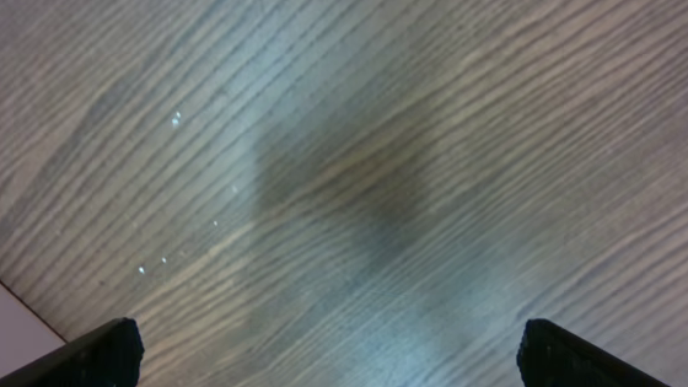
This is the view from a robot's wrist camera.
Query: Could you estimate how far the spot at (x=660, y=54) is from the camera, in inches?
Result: 10.1 inches
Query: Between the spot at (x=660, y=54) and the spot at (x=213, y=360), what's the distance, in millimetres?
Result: 359 millimetres
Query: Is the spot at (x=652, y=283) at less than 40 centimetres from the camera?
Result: yes
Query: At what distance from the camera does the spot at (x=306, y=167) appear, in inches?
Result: 10.2 inches
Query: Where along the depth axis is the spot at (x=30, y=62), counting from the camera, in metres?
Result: 0.236 metres
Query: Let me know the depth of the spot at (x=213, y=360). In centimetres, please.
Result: 28.2 centimetres
